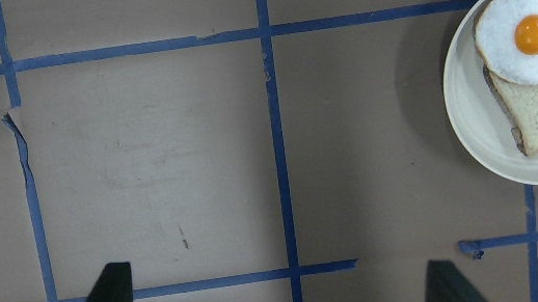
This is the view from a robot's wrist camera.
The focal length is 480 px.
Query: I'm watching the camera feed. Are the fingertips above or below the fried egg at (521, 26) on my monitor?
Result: below
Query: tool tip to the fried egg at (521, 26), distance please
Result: 14.8 in
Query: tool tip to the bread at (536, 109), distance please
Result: 15.4 in
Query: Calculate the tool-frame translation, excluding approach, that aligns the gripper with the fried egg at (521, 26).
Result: right: 9.3 in, up: 3.7 in
